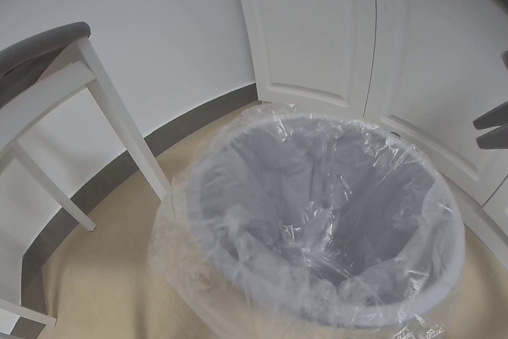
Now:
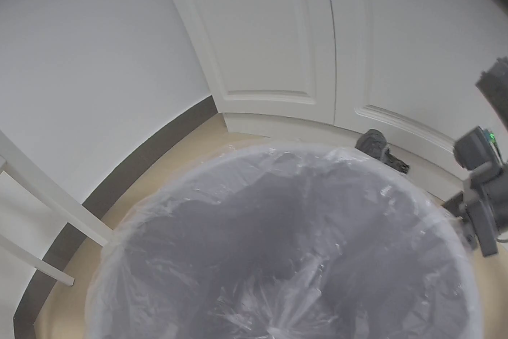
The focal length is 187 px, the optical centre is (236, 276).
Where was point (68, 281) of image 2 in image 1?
[89, 226]
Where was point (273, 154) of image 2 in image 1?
[327, 121]
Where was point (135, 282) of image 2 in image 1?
[221, 176]
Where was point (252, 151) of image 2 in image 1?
[314, 116]
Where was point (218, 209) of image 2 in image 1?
[283, 149]
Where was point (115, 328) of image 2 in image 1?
[206, 196]
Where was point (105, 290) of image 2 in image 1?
[201, 171]
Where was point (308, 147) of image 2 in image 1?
[351, 122]
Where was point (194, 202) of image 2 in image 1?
[269, 139]
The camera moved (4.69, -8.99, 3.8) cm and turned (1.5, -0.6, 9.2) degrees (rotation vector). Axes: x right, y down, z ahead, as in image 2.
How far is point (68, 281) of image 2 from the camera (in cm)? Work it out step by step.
Same point in image 1: (89, 226)
Lens distortion: too large to triangulate
Depth by eye ≈ 47.5 cm
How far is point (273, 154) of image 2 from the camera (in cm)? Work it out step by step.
Same point in image 1: (327, 121)
Lens distortion: too large to triangulate
Depth by eye ≈ 12.2 cm
